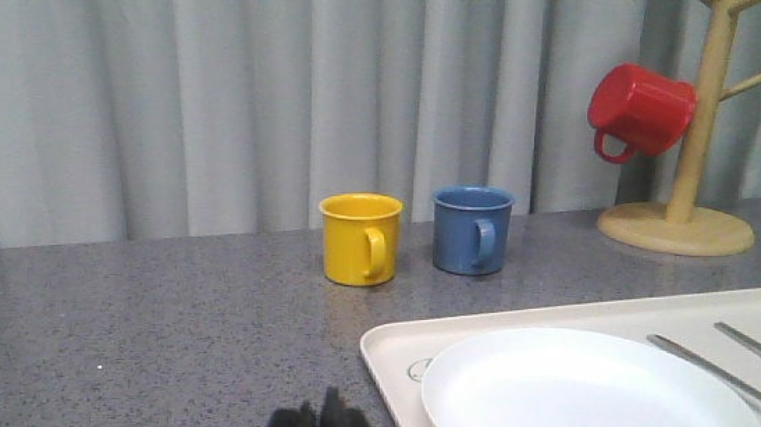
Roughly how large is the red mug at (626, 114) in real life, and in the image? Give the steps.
Real size ≈ 9.7 cm
Edge pixels: (590, 102), (682, 134)
Size in pixels = √((682 - 590)² + (134 - 102)²) = 97 px
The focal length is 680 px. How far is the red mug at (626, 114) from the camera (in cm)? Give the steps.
Distance from the camera = focal length · real size / size in pixels = 680 · 9.7 / 97 = 68.0 cm
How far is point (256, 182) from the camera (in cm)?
77.5
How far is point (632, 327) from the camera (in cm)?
54.1
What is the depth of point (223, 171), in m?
0.755
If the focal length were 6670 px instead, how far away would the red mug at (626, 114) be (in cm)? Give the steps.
Distance from the camera = focal length · real size / size in pixels = 6670 · 9.7 / 97 = 667.0 cm
